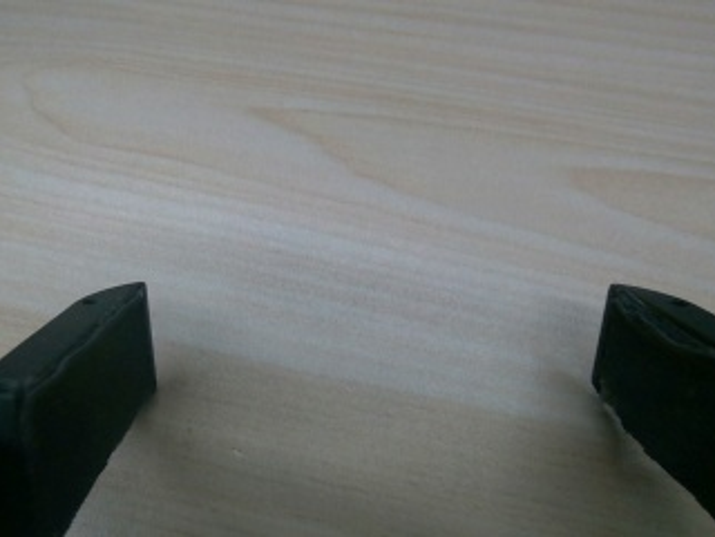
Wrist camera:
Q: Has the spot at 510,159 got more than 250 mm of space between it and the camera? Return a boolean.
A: false
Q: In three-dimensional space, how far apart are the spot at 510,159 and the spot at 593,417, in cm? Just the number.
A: 6.6
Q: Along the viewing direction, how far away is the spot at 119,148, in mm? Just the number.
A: 126
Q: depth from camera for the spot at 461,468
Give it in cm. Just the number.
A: 9.3
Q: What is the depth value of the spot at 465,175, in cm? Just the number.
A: 12.7
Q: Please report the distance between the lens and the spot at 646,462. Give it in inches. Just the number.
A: 3.8
